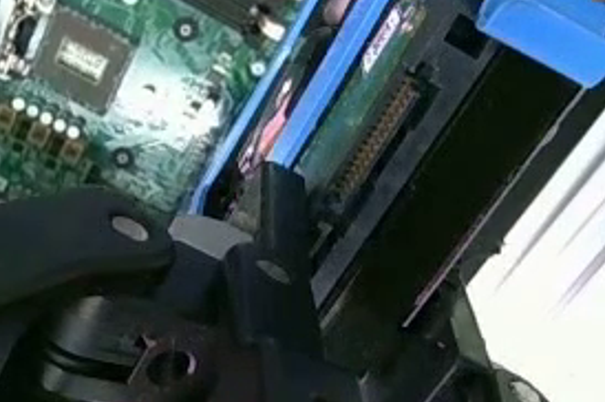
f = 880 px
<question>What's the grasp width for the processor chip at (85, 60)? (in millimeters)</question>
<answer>41 mm</answer>
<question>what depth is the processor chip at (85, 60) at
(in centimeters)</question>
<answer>42.4 cm</answer>
